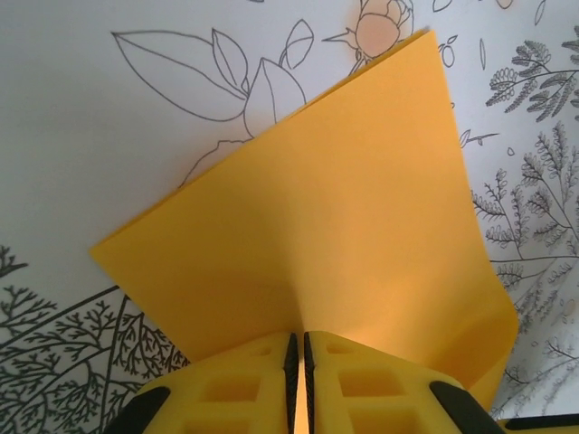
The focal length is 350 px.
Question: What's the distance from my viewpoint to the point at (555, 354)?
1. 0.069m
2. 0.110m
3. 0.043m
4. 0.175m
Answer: 4. 0.175m

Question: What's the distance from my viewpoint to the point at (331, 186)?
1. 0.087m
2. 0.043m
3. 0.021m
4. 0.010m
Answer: 1. 0.087m

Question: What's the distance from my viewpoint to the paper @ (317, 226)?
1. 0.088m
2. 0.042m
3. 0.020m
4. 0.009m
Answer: 1. 0.088m

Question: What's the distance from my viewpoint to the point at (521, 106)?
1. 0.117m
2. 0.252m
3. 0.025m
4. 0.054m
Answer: 1. 0.117m

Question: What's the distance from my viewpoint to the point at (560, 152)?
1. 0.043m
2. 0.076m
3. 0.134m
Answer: 3. 0.134m

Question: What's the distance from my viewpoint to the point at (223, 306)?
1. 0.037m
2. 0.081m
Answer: 2. 0.081m

